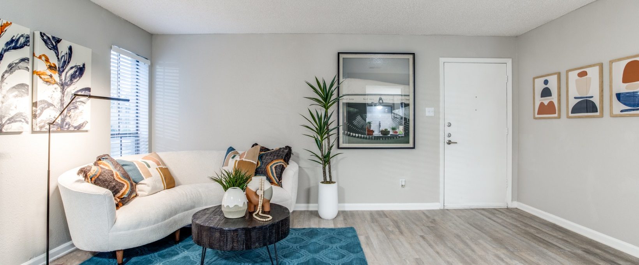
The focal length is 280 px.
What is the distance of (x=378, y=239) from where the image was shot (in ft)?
8.98

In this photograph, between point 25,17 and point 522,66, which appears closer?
point 25,17

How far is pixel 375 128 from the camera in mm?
3725

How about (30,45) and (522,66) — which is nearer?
(30,45)

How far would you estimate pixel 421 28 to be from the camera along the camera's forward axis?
354 centimetres

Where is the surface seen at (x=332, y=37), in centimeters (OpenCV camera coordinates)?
(17, -124, 373)

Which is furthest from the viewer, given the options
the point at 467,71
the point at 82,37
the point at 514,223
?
the point at 467,71

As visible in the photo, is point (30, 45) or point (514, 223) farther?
point (514, 223)

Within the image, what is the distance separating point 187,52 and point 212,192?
196 cm

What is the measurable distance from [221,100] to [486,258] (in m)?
3.33

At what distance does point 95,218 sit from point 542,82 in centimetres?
465

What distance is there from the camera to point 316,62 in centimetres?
373

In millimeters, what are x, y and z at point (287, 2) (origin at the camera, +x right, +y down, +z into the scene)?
(-313, -1284, 2805)

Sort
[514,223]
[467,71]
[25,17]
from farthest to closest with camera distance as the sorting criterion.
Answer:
[467,71] > [514,223] > [25,17]

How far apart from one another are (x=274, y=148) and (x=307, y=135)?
464 millimetres

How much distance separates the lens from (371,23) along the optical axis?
132 inches

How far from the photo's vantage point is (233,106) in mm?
3721

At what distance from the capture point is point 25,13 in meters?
2.13

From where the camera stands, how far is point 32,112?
2.19m

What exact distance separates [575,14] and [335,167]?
3.10 meters

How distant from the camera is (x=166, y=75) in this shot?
3.71 metres

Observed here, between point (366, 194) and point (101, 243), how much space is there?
2.78 m

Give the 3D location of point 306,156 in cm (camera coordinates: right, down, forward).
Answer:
(-17, 31, 373)
